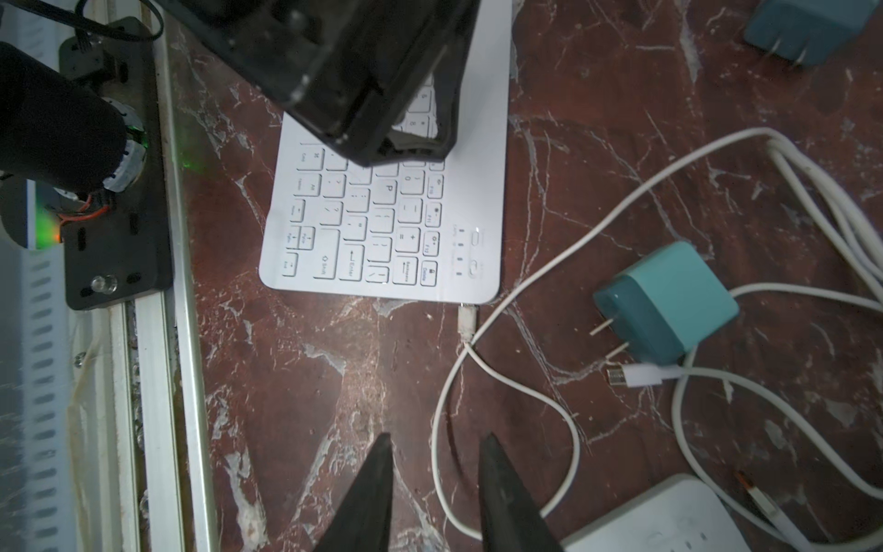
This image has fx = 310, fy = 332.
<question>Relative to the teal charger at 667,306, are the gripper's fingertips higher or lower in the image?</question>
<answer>lower</answer>
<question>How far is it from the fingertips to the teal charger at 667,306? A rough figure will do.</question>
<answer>about 5 inches</answer>
